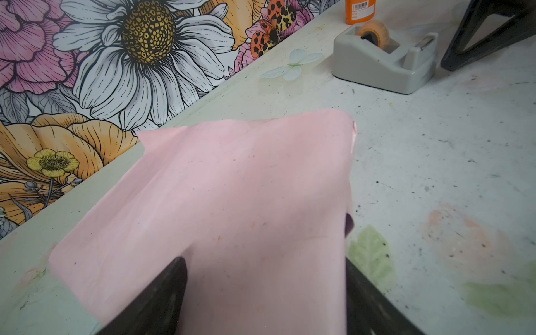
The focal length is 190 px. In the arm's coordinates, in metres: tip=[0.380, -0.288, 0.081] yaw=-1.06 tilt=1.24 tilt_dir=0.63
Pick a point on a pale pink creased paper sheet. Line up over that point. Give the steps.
Pale pink creased paper sheet: at (233, 196)
Going straight down, the gripper lands at: (259, 270)
Gap right in the image ≈ -0.012 m
Gap up in the image ≈ 0.036 m
Image right, in the arm's axes = (cos(yaw), sin(yaw)) = (cos(-1.06), sin(-1.06)) = (0.489, -0.872)
Image up, in the arm's axes = (-sin(yaw), cos(yaw)) = (0.872, 0.489)
Move = gap right × image right + gap up × image up = -0.012 × (0.489, -0.872) + 0.036 × (0.872, 0.489) = (0.026, 0.028) m
New position = tip + move = (0.380, -0.288) + (0.026, 0.028) = (0.406, -0.260) m
Length of the move = √(0.026² + 0.028²) = 0.038 m
Lined up before the move (within 0.02 m)? 0.038 ≥ 0.02, so no
